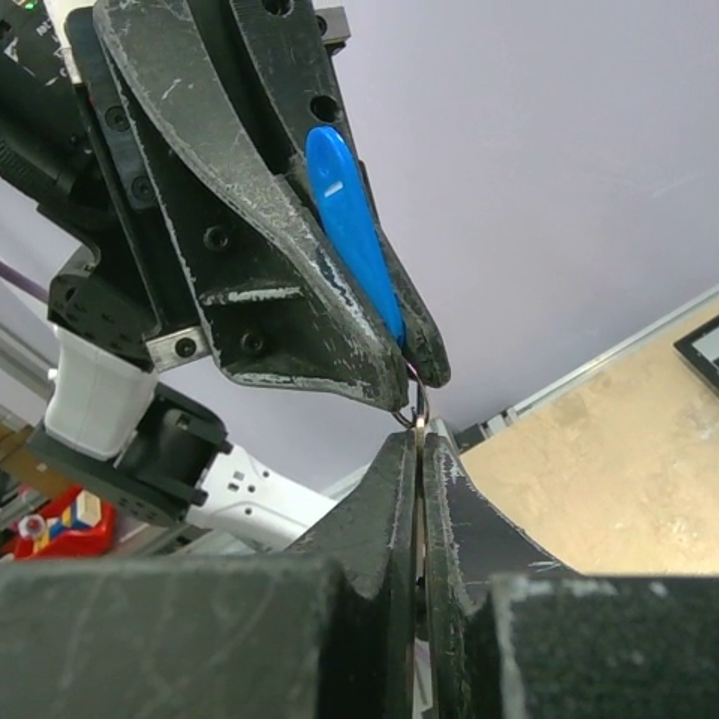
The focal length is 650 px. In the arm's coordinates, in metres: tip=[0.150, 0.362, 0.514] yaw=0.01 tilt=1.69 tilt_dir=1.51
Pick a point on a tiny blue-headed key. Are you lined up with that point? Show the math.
Tiny blue-headed key: pixel (346, 216)
Where the gripper would land if lowered straight down: (418, 483)
Offset right in the picture ≈ 0.014 m, after correcting for the viewing angle (in raw pixels, the point is left of the landing spot)
Offset up in the picture ≈ 0.022 m
Picture right, in the arm's axes = (cos(yaw), sin(yaw)) = (cos(0.01), sin(0.01)) = (1.000, 0.010)
Picture up, in the arm's axes = (-sin(yaw), cos(yaw)) = (-0.010, 1.000)
Move = offset right × picture right + offset up × picture up = 0.014 × (1.000, 0.010) + 0.022 × (-0.010, 1.000) = (0.014, 0.022) m
Goal = tip + move = (0.150, 0.362) + (0.014, 0.022) = (0.164, 0.384) m
Length of the move = √(0.014² + 0.022²) = 0.026 m
Lined up (within 0.02 m)? 0.026 ≥ 0.02, so no
